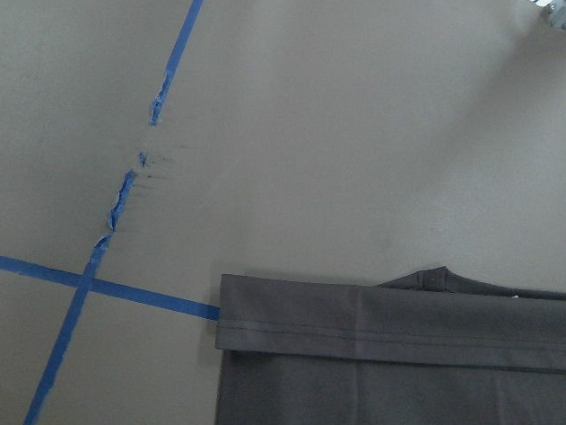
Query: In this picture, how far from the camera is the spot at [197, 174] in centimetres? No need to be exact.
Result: 36 centimetres
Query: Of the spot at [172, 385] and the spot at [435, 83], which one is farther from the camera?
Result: the spot at [435, 83]
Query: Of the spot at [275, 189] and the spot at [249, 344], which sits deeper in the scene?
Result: the spot at [275, 189]
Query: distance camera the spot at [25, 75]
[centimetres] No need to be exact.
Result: 38 centimetres
